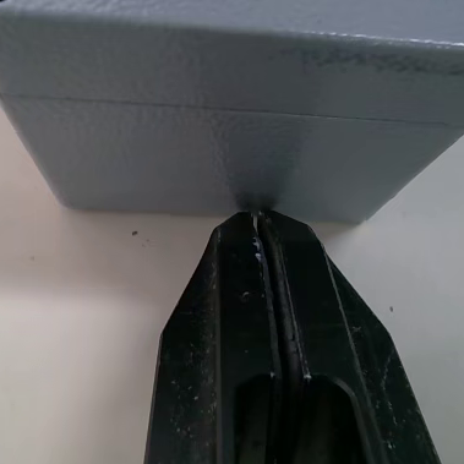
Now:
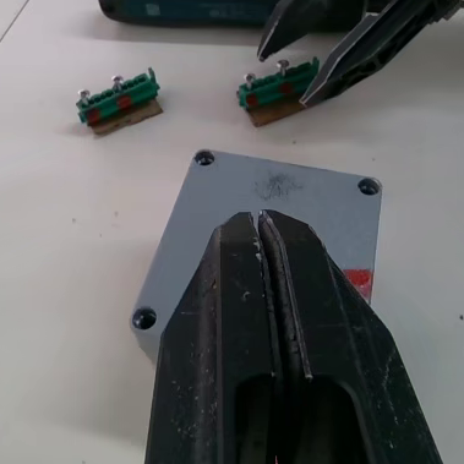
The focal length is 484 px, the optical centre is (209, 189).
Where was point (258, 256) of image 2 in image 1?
on the gripper
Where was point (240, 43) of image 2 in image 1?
out of view
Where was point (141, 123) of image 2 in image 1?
out of view
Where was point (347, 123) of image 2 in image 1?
out of view
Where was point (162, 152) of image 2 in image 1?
out of view
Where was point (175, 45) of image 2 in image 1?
out of view
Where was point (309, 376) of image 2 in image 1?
on the gripper
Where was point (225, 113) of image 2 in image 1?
out of view
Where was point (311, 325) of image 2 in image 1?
on the gripper
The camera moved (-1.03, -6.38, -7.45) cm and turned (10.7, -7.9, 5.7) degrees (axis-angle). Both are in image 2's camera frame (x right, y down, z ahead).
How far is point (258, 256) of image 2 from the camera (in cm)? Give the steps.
Match in image 1: it moves with the camera, so can't triangulate
Depth ≈ 7.4 cm
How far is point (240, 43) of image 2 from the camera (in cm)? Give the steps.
Match in image 1: out of view, so can't triangulate
Depth ≈ 31.4 cm
